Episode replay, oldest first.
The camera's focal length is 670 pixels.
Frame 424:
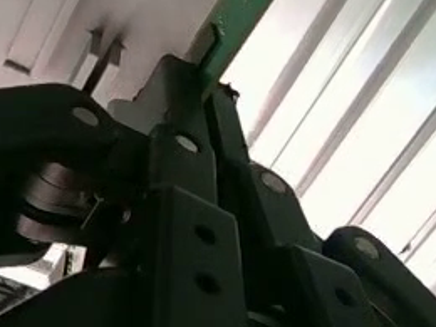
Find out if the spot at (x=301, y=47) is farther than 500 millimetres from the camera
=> Nope.
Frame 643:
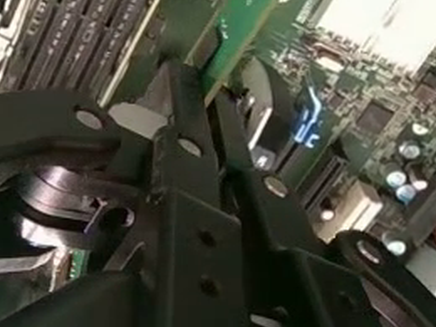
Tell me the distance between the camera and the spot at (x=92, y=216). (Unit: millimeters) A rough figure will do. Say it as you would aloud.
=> One hundred seventeen millimetres.
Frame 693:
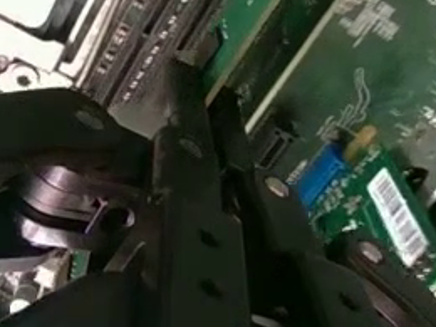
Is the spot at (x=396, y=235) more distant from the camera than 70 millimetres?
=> Yep.
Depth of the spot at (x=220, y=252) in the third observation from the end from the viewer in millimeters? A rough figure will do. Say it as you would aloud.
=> Ninety-four millimetres.
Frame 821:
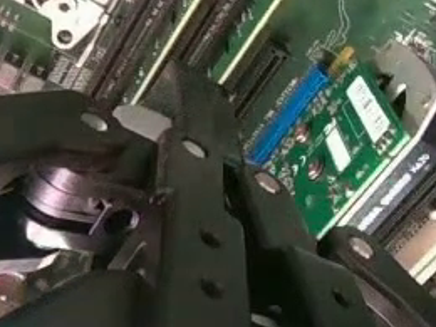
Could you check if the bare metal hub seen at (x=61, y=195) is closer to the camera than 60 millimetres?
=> Nope.
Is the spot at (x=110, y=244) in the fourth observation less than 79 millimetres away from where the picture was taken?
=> Nope.
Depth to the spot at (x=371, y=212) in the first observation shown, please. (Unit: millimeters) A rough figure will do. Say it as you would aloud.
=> Three hundred seventy-seven millimetres.
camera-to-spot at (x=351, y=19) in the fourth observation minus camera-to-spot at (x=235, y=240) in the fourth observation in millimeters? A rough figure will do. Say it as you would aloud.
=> One hundred thirty-six millimetres.
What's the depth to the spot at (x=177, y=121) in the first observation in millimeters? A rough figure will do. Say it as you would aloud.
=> One hundred thirty-nine millimetres.
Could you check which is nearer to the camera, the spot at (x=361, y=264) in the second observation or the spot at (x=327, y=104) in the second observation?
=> The spot at (x=361, y=264) in the second observation.
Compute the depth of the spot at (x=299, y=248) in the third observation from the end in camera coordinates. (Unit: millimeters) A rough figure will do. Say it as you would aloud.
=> One hundred seventeen millimetres.
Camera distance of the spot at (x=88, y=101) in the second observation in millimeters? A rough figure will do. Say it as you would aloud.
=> One hundred twenty-three millimetres.
